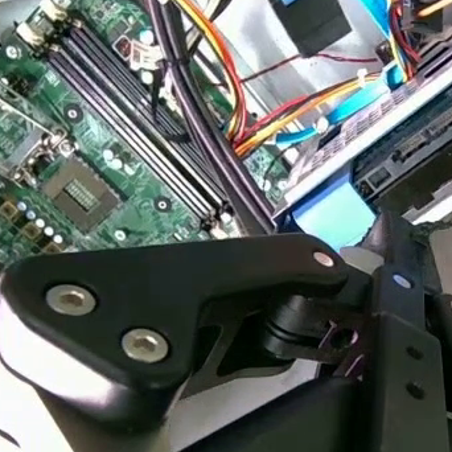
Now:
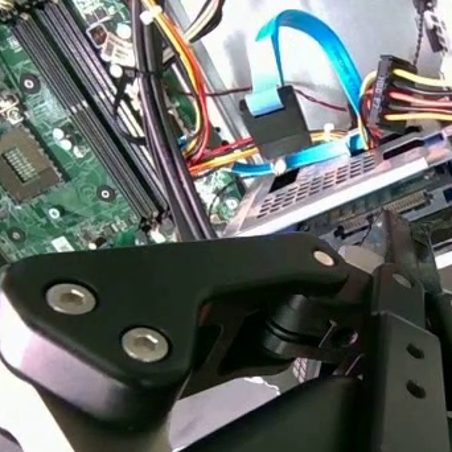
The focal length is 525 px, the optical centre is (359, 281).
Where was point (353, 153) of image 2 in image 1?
[393, 88]
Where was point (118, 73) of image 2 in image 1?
[149, 79]
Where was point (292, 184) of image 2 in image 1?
[338, 135]
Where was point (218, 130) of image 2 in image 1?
[254, 115]
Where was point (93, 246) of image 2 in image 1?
hidden
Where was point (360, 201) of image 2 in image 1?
[411, 120]
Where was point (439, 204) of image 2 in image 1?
out of view
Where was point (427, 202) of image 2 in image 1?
out of view
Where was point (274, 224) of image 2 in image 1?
[328, 166]
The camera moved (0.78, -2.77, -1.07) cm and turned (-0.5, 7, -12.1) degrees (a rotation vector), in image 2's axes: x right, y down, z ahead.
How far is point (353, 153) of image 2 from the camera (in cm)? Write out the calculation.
Match in image 1: (393, 88)
Lens distortion: small
With the camera's turn undone = (393, 88) rotated by (0.5, -7, 12.1) degrees = (369, 88)
Disparity in y = 88 - 153 = -65 px
Pixels from centre = 88 - 281 = -193 px
Depth = (focal length * move down - pixels from centre * move ahead) / disparity = (525 * (-2.77) - (-193) * (-1.07)) / (-65) = (-1454.25 - 206.51) / (-65) = -1660.76 / (-65) = 25.6 cm
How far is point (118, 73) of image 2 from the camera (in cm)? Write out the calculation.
Match in image 1: (149, 79)
Lens distortion: small
With the camera's turn undone = (149, 79) rotated by (0.5, -7, 12.1) degrees = (122, 14)
Disparity in y = 14 - 73 = -59 px
Pixels from centre = 14 - 281 = -267 px
Depth = (focal length * move down - pixels from centre * move ahead) / disparity = (525 * (-2.77) - (-267) * (-1.07)) / (-59) = (-1454.25 - 285.69) / (-59) = -1739.94 / (-59) = 29.5 cm
